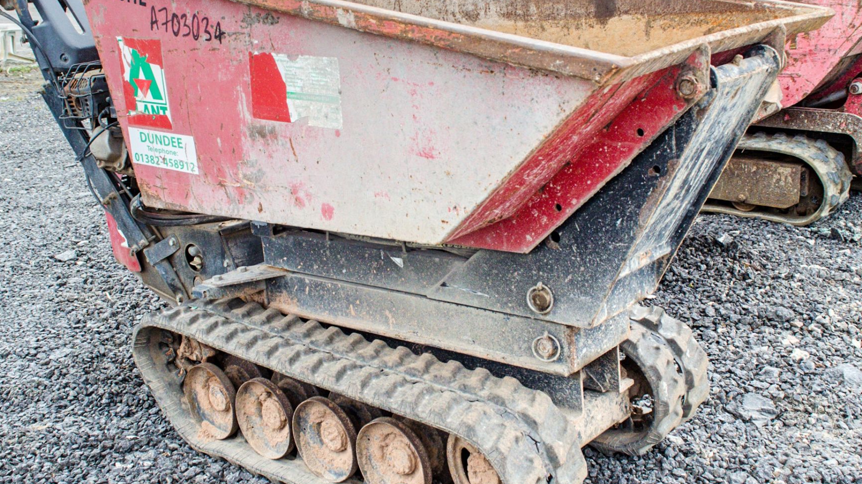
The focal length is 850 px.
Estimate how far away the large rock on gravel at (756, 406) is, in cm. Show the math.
Edge pixels: (739, 410), (779, 410)
Real span: about 16.1 cm
Apparent span = 779 - 739 = 40 px
Depth = focal length * real span / apparent span = 850 * 16.1 / 40 = 342.1 cm
